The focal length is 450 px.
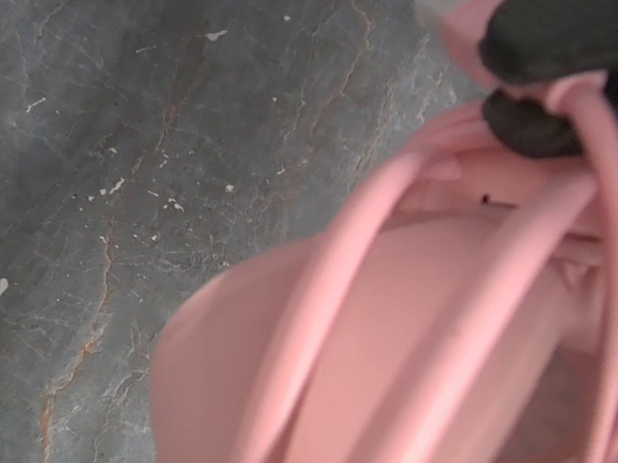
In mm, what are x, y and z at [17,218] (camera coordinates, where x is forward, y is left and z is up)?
(264, 190, 10)

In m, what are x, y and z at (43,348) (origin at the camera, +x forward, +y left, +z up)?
(0.255, 0.171, -0.069)

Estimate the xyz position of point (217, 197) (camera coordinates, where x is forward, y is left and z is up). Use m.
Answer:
(0.316, 0.066, 0.022)

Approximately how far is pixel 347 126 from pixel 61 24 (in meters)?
0.213

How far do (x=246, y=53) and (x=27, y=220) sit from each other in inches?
7.51

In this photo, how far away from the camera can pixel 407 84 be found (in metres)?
0.384

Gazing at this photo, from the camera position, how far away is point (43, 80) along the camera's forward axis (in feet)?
0.937

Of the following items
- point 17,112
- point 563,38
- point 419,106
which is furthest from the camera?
point 419,106

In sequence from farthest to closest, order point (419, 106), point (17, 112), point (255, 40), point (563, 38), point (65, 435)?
1. point (419, 106)
2. point (255, 40)
3. point (17, 112)
4. point (65, 435)
5. point (563, 38)

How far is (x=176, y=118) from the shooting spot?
315 millimetres

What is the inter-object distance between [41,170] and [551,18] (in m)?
0.286

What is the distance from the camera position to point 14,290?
255mm

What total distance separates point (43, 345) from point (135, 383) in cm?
6.5

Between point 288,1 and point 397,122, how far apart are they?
0.380 ft

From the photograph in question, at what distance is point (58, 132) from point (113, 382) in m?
0.163

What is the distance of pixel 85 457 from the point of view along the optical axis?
252 millimetres

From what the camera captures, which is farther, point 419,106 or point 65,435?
point 419,106

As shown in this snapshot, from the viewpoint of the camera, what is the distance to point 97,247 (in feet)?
0.917

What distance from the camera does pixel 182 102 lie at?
31.9 centimetres

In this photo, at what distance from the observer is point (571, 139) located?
0.083m

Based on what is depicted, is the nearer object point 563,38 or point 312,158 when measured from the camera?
point 563,38

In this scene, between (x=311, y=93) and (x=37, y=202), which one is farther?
(x=311, y=93)

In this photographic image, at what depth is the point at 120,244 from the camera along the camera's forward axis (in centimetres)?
28.5
